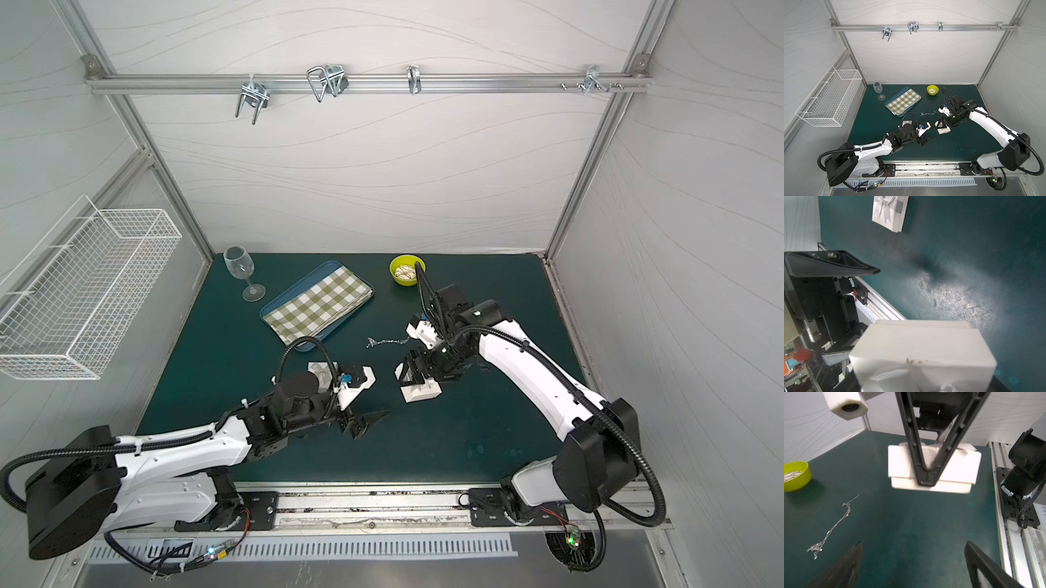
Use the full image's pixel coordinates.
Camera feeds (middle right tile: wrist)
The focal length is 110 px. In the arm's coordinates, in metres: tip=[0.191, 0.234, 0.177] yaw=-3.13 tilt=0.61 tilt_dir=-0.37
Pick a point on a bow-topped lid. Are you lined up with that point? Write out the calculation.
Bow-topped lid: pixel (887, 213)
Where the gripper would land if it went straight down: (962, 300)
Gap right in the picture ≈ -0.162 m
Gap up in the picture ≈ 0.168 m
Picture right, in the arm's axes = (cos(yaw), sin(yaw)) = (cos(-3.13), sin(-3.13)) = (-1.000, -0.012)
Picture up, in the arm's axes = (-sin(yaw), cos(yaw)) = (0.012, -1.000)
Move = gap right * picture right + gap up * picture up = -0.162 * (-1.000, -0.012) + 0.168 * (0.012, -1.000) = (0.164, -0.166) m
Target = tip + move = (0.191, 0.234) + (0.164, -0.166) = (0.355, 0.068) m
Length of the move = sqrt(0.164^2 + (-0.166)^2) = 0.233 m
Lined up (within 0.02 m)? 0.233 >= 0.02, so no
